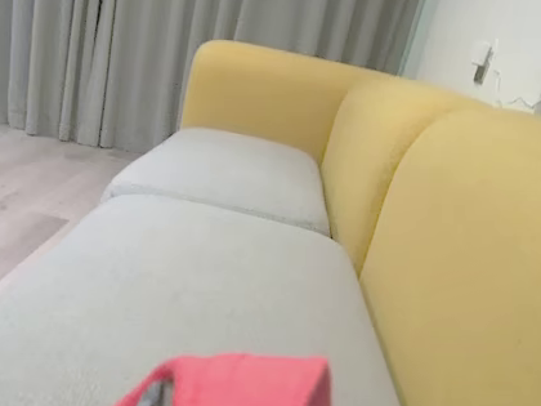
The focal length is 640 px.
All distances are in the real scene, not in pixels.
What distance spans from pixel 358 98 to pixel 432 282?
1.33m

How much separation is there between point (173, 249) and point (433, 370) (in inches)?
17.87

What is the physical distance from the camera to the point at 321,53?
3.44 metres

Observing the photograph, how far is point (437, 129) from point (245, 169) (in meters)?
0.69

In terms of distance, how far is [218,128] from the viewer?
2.65m

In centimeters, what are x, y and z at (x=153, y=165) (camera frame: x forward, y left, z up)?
(174.6, 31.6, 10.0)

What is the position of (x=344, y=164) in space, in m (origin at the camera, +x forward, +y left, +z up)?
(1.932, -0.205, 0.102)

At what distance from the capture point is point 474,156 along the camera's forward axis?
1.02 m

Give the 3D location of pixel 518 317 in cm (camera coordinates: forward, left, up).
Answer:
(63.8, -23.8, -11.2)

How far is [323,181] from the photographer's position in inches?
87.88

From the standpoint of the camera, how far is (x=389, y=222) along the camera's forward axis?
1.32 meters

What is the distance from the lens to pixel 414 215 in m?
1.16

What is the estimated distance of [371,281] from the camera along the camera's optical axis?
127.1cm

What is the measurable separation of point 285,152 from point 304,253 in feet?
3.81

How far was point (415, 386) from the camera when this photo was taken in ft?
2.71

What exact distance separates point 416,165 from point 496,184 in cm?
43.1

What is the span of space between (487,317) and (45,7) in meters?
3.19

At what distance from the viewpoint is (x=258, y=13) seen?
3.40m
